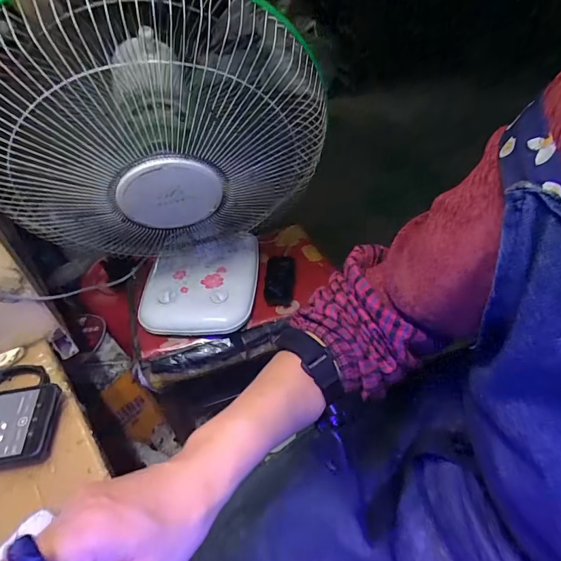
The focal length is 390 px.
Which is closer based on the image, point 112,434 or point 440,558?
point 440,558

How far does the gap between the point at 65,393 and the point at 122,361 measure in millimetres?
470

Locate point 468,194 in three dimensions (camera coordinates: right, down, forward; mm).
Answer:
(121, -55, 250)

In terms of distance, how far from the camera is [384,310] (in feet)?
0.990

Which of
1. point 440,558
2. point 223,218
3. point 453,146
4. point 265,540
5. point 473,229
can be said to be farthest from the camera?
point 453,146

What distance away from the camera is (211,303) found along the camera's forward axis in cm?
67.1

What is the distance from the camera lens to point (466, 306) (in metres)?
0.259

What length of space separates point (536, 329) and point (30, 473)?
0.427m

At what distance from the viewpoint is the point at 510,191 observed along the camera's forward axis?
200mm

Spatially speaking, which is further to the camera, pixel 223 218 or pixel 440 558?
pixel 223 218

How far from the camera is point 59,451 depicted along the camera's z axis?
0.374 metres

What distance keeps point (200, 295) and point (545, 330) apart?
1.836 feet

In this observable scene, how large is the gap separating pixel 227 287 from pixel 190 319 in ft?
0.288

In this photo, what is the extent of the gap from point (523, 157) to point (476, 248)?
0.187 feet

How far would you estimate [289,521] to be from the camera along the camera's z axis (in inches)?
16.79

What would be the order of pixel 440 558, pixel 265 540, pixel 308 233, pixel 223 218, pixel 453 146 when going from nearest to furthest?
pixel 440 558 < pixel 265 540 < pixel 223 218 < pixel 453 146 < pixel 308 233

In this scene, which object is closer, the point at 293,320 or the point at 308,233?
the point at 293,320

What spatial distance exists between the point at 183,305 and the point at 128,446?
0.476m

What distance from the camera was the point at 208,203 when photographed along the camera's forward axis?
487 millimetres

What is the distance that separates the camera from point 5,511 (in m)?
0.338

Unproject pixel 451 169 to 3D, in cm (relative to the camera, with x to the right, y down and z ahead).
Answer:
(32.5, -21.2, 74.0)

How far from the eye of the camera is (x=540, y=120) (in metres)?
0.210

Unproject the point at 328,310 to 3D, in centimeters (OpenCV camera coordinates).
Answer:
(4.1, 2.6, 33.2)
